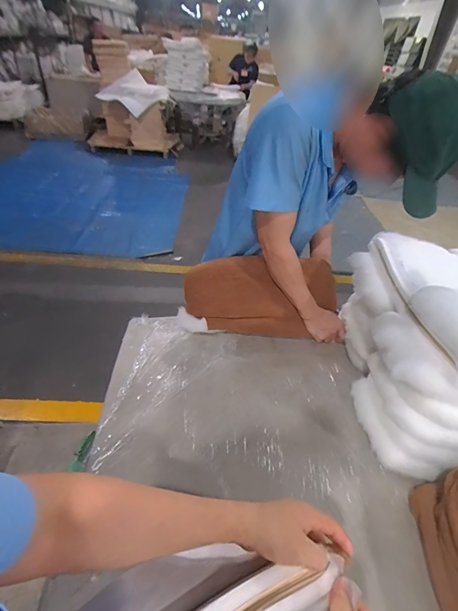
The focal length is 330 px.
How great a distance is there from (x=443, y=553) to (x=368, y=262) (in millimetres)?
598

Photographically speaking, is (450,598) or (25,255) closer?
(450,598)

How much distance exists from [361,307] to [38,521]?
0.81 metres

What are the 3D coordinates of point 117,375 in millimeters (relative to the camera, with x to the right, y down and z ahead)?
(-283, 178, 848)

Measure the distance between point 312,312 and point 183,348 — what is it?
0.38 m

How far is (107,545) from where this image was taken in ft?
1.19

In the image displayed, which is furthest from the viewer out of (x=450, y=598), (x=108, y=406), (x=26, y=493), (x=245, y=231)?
(x=245, y=231)

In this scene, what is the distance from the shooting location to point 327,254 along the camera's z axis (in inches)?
41.34

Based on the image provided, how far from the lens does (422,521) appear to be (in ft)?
2.06

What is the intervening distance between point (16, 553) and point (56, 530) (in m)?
0.05

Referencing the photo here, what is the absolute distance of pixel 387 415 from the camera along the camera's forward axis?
70.1 cm

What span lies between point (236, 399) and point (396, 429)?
35.8 cm

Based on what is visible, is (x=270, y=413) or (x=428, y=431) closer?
(x=428, y=431)

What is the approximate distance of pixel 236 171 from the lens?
2.687 feet

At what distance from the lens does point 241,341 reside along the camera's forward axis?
0.97 meters

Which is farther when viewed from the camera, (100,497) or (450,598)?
(450,598)

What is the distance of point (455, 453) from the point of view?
2.108 feet

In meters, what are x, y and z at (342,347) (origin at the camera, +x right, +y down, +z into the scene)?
(0.335, 0.125, 0.980)

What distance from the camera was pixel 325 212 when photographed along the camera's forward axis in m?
0.87

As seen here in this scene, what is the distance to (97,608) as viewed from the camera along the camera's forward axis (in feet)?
1.23

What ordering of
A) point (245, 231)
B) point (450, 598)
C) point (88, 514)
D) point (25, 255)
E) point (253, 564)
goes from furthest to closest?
point (25, 255) → point (245, 231) → point (450, 598) → point (253, 564) → point (88, 514)

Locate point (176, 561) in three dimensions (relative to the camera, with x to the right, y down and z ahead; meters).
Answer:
(-0.067, 0.327, 0.427)

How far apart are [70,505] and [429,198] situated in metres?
0.79
